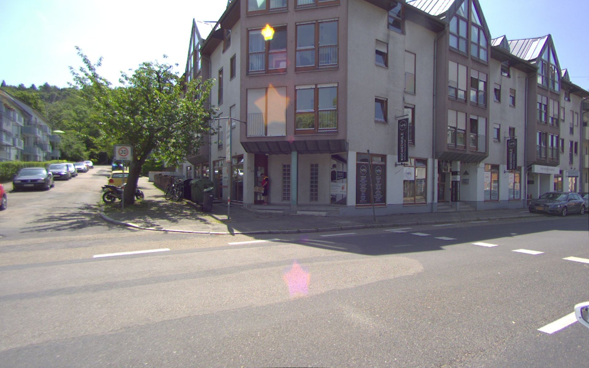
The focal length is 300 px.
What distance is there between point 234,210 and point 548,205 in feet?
62.9

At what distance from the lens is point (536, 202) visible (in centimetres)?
1935

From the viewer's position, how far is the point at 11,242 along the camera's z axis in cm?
752

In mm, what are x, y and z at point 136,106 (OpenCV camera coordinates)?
(-7233, -3463, 13581)

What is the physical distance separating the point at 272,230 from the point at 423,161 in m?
11.8

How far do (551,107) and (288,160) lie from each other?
25.2 m

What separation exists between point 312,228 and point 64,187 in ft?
63.6

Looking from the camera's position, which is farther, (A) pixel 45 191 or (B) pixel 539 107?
(B) pixel 539 107

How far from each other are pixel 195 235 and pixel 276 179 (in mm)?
7780

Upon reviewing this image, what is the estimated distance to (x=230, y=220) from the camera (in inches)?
457

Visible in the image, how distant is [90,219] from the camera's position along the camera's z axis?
1097 cm

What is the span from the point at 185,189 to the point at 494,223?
51.6 feet

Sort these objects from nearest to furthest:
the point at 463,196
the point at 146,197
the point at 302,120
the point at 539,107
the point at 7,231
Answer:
1. the point at 7,231
2. the point at 302,120
3. the point at 146,197
4. the point at 463,196
5. the point at 539,107

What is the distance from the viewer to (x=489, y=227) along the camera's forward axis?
11.2 meters

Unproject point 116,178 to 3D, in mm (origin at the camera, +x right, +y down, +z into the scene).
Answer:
(-11365, -460, 19003)

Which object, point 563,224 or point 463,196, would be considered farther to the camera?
point 463,196

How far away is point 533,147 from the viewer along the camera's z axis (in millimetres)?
24228

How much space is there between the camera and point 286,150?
15936 mm

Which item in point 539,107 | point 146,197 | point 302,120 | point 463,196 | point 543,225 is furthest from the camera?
point 539,107

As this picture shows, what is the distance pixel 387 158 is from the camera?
52.7 ft

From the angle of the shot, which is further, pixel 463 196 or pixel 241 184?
pixel 463 196

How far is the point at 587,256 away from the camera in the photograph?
645cm

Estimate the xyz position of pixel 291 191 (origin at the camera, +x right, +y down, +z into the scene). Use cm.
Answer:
(-27, 24, 1477)
